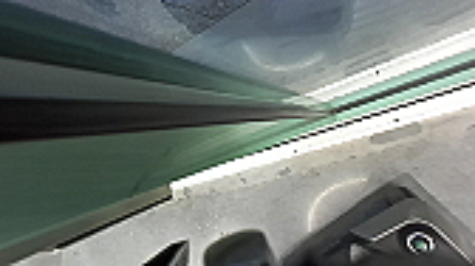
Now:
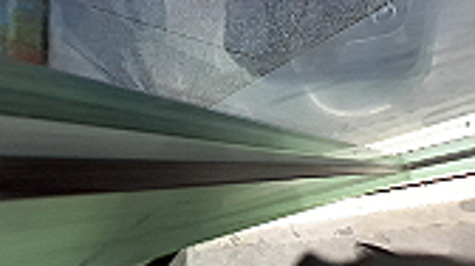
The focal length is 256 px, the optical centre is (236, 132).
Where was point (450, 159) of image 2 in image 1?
[363, 103]
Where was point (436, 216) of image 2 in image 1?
[353, 150]
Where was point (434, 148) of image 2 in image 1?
[352, 94]
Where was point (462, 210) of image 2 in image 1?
[370, 143]
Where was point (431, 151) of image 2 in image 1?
[350, 96]
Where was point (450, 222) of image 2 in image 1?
[362, 153]
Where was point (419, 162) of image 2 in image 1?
[341, 107]
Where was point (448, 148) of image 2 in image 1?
[363, 93]
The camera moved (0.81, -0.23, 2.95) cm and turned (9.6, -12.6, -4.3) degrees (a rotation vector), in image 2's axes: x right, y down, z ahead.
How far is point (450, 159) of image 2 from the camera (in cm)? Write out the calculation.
In image 1: (363, 103)
Lens distortion: small
Corrected for the turn = (363, 103) rotated by (-9.6, 12.6, 4.3) degrees = (443, 158)
Shift in x = 443 - 450 = -7 px, too small to triangulate
Depth ≈ 69.3 cm
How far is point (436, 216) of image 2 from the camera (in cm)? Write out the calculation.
In image 1: (353, 150)
Lens distortion: small
Corrected for the turn = (353, 150) rotated by (-9.6, 12.6, 4.3) degrees = (432, 213)
Shift in x = 432 - 436 = -4 px, too small to triangulate
Depth ≈ 75.9 cm
